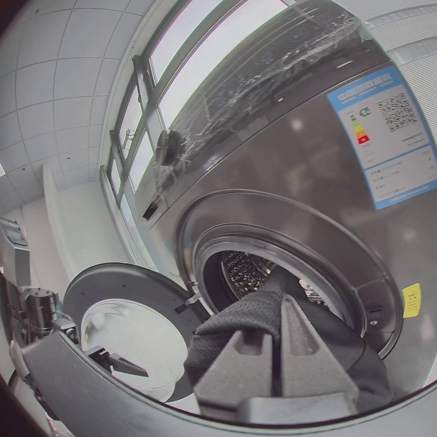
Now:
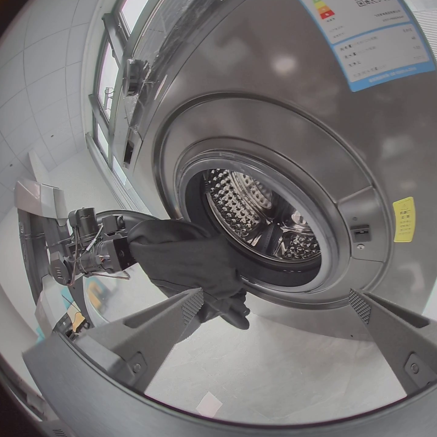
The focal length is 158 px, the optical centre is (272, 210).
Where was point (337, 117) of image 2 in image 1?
[360, 227]
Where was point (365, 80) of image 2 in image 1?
[388, 200]
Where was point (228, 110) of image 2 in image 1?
[261, 206]
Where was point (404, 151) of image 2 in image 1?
[413, 251]
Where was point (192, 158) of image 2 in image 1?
[218, 238]
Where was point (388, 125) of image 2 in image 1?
[402, 232]
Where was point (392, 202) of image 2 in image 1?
[402, 288]
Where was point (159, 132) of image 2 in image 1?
[186, 205]
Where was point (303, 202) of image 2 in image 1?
[323, 287]
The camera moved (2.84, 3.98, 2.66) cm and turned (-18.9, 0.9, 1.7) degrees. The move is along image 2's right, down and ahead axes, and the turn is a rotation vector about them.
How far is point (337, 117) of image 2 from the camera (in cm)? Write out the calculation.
Same point in image 1: (360, 227)
Lens distortion: too large to triangulate
Depth by eye ≈ 10.5 cm
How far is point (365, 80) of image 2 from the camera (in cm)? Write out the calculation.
Same point in image 1: (388, 200)
Lens distortion: too large to triangulate
Depth by eye ≈ 8.0 cm
